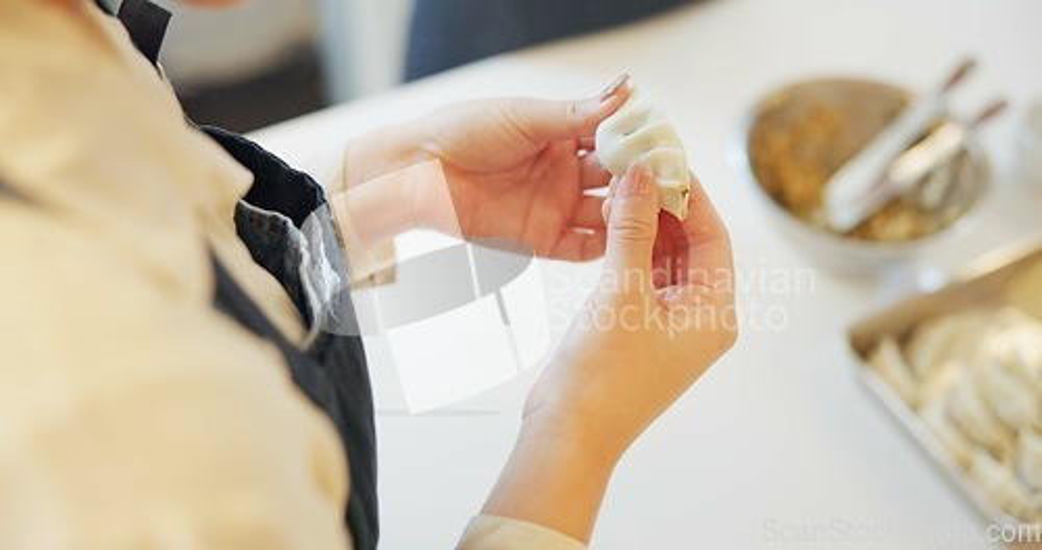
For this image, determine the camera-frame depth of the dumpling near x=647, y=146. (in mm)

Close to 798 millimeters.

